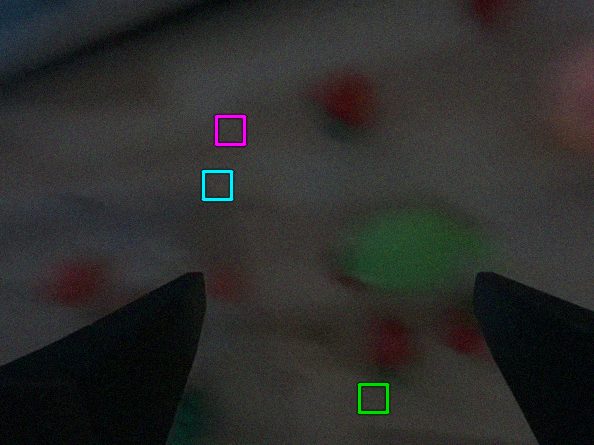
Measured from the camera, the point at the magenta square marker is 0.294 metres away.
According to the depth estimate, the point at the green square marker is 0.299 metres from the camera.
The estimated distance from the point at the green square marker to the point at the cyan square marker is 0.199 metres.
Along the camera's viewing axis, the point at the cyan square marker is 0.310 metres out.
